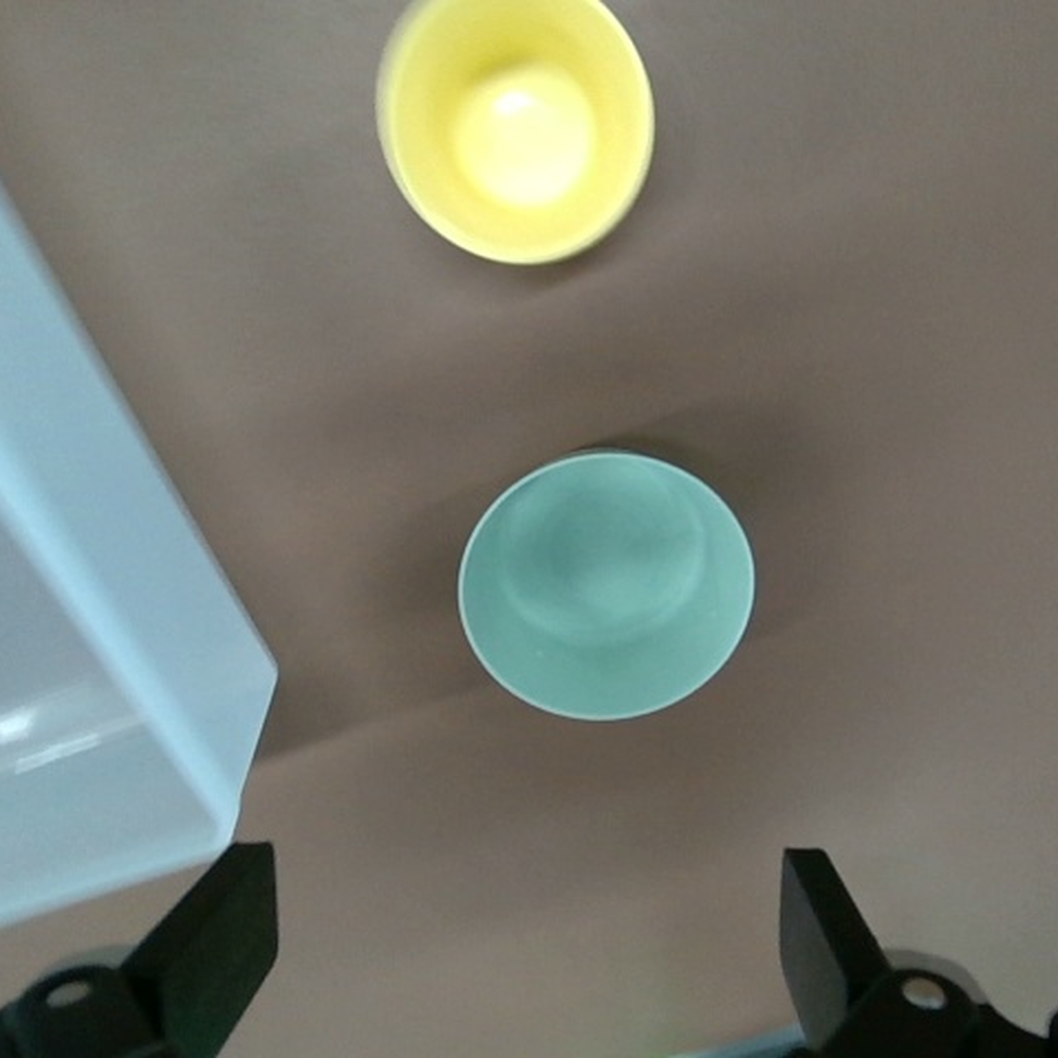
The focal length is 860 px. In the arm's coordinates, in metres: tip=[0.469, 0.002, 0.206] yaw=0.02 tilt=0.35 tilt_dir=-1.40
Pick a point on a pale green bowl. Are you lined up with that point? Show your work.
Pale green bowl: at (607, 585)
Going straight down, the gripper lands at: (531, 477)
Error right in the picture ≈ 0.032 m
Error up in the picture ≈ -0.056 m
Picture right, in the arm's axes = (cos(yaw), sin(yaw)) = (cos(0.02), sin(0.02)) = (1.000, 0.020)
Picture up, in the arm's axes = (-sin(yaw), cos(yaw)) = (-0.020, 1.000)
Move = error right * picture right + error up * picture up = 0.032 * (1.000, 0.020) + (-0.056) * (-0.020, 1.000) = (0.033, -0.055) m
Goal = tip + move = (0.469, 0.002) + (0.033, -0.055) = (0.502, -0.053) m
Length of the move = sqrt(0.033^2 + (-0.055)^2) = 0.064 m
Lined up (within 0.02 m)? 0.064 >= 0.02, so no
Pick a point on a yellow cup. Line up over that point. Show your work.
Yellow cup: at (514, 100)
Going straight down, the gripper lands at: (531, 477)
Error right in the picture ≈ 0.001 m
Error up in the picture ≈ 0.140 m
Picture right, in the arm's axes = (cos(yaw), sin(yaw)) = (cos(0.02), sin(0.02)) = (1.000, 0.020)
Picture up, in the arm's axes = (-sin(yaw), cos(yaw)) = (-0.020, 1.000)
Move = error right * picture right + error up * picture up = 0.001 * (1.000, 0.020) + 0.140 * (-0.020, 1.000) = (-0.002, 0.140) m
Goal = tip + move = (0.469, 0.002) + (-0.002, 0.140) = (0.467, 0.142) m
Length of the move = sqrt((-0.002)^2 + 0.140^2) = 0.140 m
Lined up before moving (within 0.02 m)? 0.140 >= 0.02, so no
